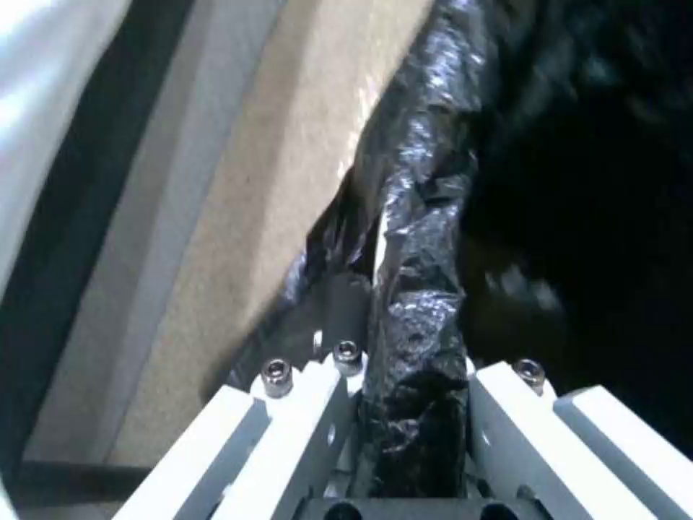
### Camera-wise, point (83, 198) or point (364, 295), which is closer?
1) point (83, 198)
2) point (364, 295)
2

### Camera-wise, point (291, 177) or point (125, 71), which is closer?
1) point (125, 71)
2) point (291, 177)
1

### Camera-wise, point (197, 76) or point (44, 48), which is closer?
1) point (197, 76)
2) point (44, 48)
2

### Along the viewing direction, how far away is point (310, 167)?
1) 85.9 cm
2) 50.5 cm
2

